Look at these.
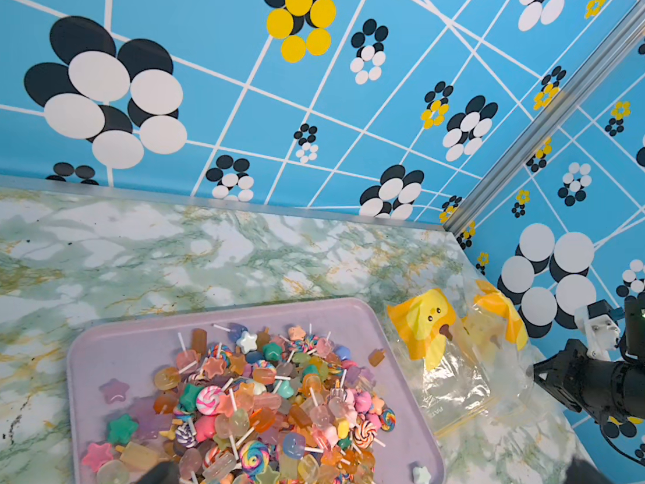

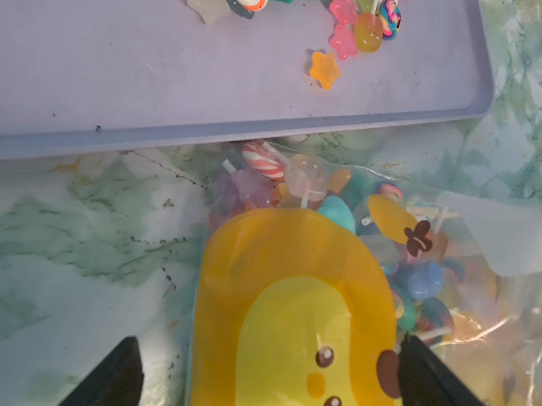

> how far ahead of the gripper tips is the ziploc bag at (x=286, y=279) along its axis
3.6 centimetres
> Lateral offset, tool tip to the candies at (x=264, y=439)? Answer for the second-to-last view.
9.7 centimetres to the left
